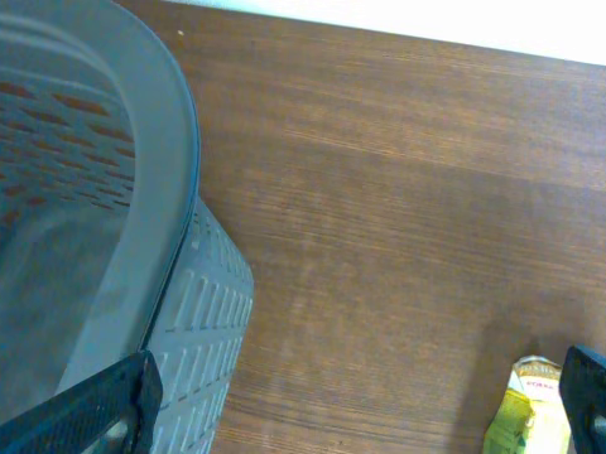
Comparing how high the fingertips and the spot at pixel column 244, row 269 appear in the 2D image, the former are lower.
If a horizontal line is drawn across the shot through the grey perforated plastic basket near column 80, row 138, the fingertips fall below it.
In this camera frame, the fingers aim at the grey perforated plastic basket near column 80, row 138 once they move up.
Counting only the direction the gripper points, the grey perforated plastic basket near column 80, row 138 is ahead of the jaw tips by 17.6 cm.
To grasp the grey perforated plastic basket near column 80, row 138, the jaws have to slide left.
